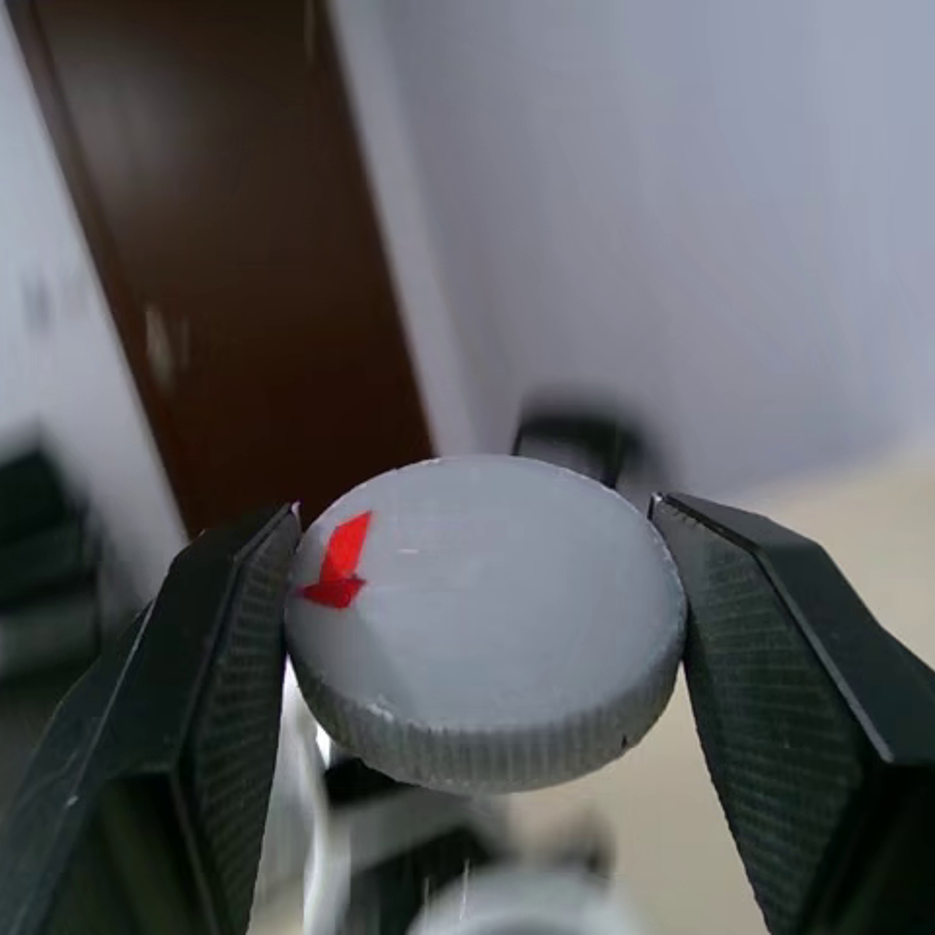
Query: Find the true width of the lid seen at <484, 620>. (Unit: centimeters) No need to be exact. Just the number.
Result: 4
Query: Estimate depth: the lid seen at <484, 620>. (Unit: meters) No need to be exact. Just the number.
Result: 0.09
